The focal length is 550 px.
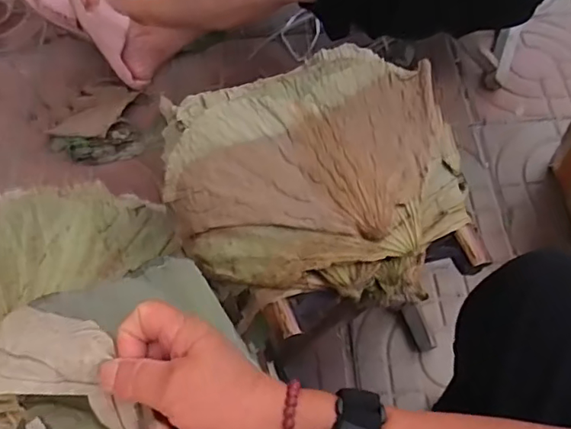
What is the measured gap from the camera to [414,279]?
1.949ft

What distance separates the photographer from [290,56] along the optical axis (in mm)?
1232

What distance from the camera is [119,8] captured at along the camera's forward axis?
1.134 meters

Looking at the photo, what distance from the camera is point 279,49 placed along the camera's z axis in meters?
1.234

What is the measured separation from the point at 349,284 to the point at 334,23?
0.688m

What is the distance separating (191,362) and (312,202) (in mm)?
319

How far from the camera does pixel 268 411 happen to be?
0.300 m

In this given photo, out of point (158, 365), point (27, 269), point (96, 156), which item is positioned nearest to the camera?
point (158, 365)

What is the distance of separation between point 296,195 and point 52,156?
2.345 feet

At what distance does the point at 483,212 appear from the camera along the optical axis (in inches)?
40.23

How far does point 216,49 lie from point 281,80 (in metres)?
0.593

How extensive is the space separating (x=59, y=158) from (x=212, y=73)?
1.290 ft

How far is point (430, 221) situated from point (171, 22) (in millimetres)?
798

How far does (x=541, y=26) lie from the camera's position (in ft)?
4.196

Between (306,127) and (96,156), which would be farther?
(96,156)

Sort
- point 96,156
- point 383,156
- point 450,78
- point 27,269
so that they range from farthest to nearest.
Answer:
point 450,78, point 96,156, point 27,269, point 383,156

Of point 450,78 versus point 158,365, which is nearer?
point 158,365

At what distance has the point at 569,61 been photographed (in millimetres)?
1208

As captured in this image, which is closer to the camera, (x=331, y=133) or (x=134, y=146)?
(x=331, y=133)

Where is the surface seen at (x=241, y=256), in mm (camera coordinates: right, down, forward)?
(-47, 45, 584)

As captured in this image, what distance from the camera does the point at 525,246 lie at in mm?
975

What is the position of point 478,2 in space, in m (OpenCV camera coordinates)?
(0.348, -0.382, 0.994)

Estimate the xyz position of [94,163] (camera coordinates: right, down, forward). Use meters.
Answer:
(-0.384, -0.102, 1.101)
